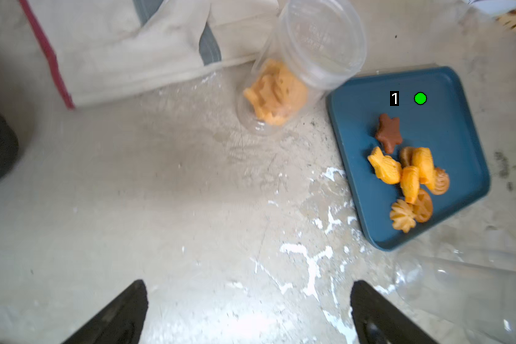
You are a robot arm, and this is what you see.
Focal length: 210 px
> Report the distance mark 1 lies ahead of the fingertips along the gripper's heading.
30.1 cm.
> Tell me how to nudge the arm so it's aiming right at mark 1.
28.5 cm right, 4.0 cm up.
